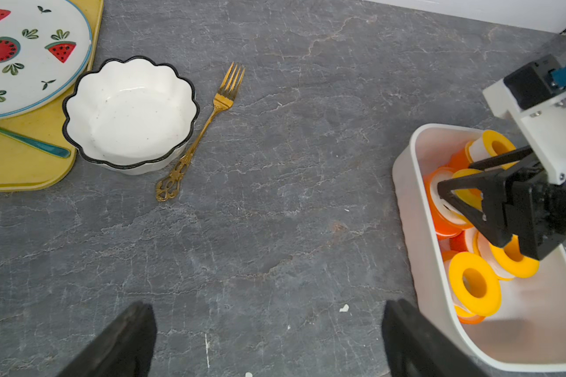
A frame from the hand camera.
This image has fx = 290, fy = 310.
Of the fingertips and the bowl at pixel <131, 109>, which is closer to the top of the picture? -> the bowl at pixel <131, 109>
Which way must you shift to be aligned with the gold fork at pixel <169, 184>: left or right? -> left
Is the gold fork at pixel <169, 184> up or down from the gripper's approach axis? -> down
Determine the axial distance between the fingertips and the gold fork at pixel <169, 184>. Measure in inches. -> 8.7 in
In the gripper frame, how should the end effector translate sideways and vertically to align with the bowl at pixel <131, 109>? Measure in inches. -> left: 6.7 in, then down: 1.6 in
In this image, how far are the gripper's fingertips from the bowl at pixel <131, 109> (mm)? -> 334 mm
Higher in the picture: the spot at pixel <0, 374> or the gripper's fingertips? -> the gripper's fingertips
